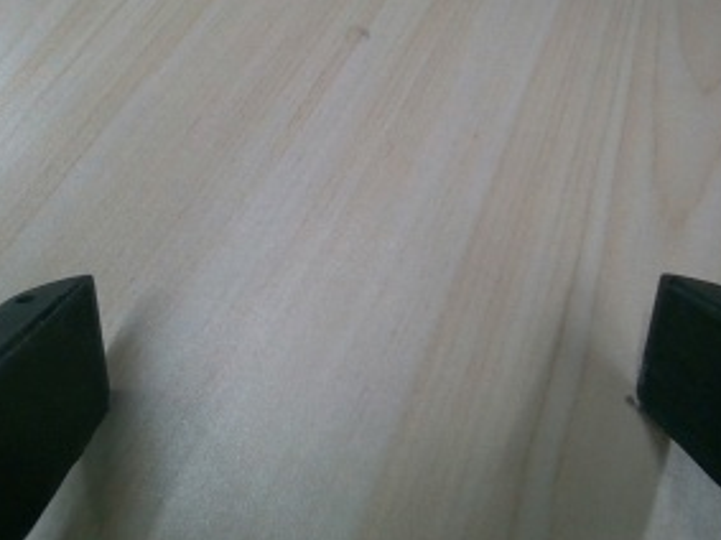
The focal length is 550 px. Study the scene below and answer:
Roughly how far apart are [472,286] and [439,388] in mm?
22

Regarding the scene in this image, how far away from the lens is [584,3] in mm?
152

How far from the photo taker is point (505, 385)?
0.104m

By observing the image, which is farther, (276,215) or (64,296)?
(276,215)

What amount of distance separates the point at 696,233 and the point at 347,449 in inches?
3.42

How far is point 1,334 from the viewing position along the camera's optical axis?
62 millimetres

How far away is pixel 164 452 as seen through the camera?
0.304 feet

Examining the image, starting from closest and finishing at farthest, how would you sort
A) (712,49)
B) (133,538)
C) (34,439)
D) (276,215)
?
(34,439)
(133,538)
(276,215)
(712,49)

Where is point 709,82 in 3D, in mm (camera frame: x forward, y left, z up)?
(142, -86, 46)

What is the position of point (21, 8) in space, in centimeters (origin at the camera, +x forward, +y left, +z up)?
(13.5, 8.8, 6.8)

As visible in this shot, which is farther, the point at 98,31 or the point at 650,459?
the point at 98,31

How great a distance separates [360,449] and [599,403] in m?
0.044

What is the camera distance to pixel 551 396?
104 millimetres

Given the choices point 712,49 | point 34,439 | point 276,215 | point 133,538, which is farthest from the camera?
point 712,49

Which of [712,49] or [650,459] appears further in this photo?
[712,49]

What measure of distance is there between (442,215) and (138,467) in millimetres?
76

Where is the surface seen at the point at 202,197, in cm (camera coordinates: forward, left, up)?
(11.5, 3.4, 1.5)

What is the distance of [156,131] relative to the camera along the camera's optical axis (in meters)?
0.121

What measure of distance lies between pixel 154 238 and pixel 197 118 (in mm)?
32

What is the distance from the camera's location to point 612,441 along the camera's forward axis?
0.101m

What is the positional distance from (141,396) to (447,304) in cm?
6.0

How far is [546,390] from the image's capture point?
0.104 metres

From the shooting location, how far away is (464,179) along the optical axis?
123 mm
